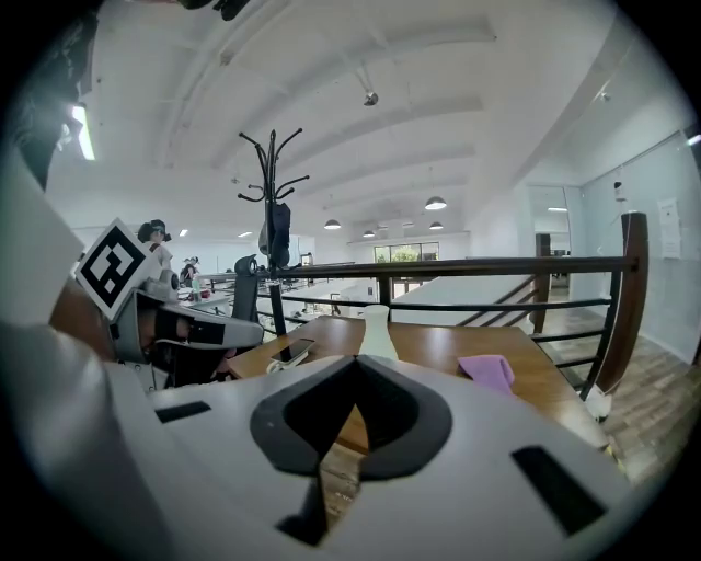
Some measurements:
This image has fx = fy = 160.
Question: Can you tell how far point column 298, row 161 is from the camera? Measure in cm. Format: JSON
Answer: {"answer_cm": 341.7}

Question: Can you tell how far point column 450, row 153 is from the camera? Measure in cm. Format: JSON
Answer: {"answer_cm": 292.8}

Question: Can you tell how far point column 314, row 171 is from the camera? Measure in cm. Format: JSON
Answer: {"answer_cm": 382.0}

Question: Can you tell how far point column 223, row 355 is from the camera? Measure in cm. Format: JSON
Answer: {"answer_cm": 14.1}

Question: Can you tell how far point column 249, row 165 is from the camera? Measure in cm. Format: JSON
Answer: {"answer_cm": 300.9}

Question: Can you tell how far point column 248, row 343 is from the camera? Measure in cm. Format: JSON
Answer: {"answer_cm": 14.2}

